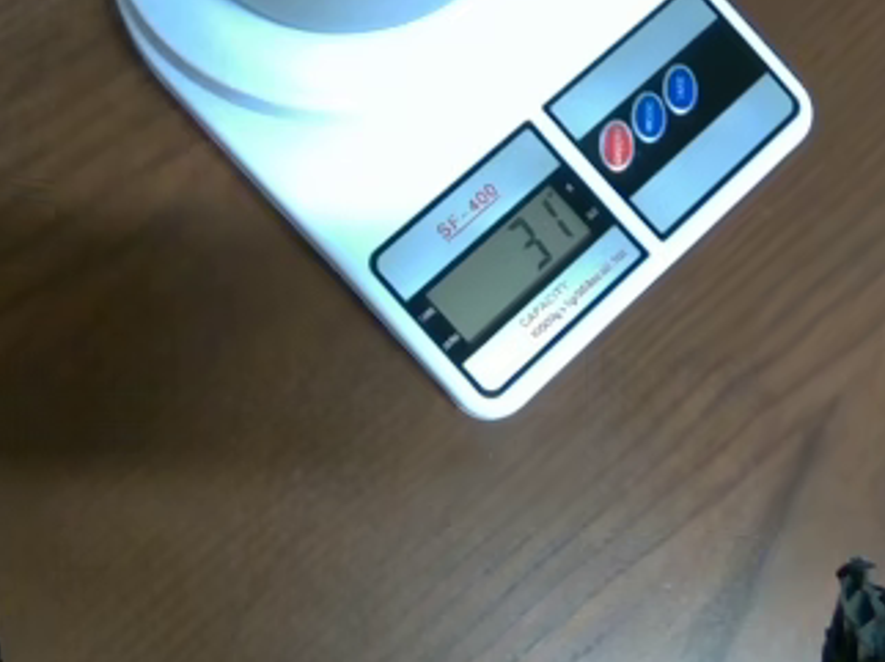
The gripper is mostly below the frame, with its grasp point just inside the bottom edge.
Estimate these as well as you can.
Along the gripper's pointing direction, how far is the fingertip plane from the scale at (630, 237)? Say it as you would aloud.
eighteen centimetres
is the scale at (630, 237) more right than the gripper fingers
Answer yes or no.
yes
